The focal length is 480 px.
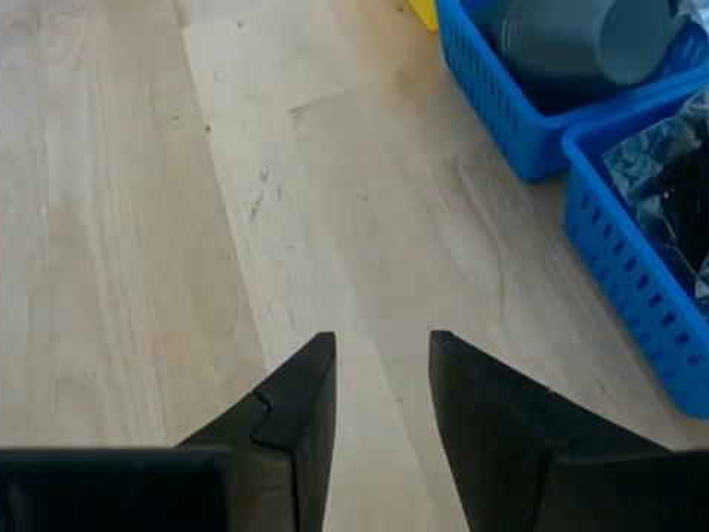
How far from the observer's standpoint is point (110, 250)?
23.5cm

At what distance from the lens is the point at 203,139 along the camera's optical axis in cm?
26.1

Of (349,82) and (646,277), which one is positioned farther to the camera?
(349,82)

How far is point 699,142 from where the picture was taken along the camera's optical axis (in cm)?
16.3

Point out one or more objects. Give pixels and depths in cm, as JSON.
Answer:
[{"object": "blue plastic bins", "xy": [643, 251], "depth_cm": 15.0}]

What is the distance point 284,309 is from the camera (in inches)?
8.42

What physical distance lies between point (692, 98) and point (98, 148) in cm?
28.0

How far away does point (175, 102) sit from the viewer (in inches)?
10.85

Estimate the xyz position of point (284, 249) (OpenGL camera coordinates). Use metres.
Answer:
(-0.034, 0.008, -0.227)

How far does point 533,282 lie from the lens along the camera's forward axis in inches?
8.25

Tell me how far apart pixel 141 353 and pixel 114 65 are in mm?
195

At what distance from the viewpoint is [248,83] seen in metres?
0.277

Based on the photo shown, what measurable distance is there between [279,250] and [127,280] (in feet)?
0.250

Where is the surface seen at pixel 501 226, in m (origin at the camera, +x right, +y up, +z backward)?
(0.067, 0.018, -0.223)

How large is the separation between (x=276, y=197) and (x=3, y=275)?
5.73 inches

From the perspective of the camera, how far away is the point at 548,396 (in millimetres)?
73

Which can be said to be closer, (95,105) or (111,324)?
(111,324)

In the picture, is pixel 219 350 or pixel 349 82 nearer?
pixel 219 350
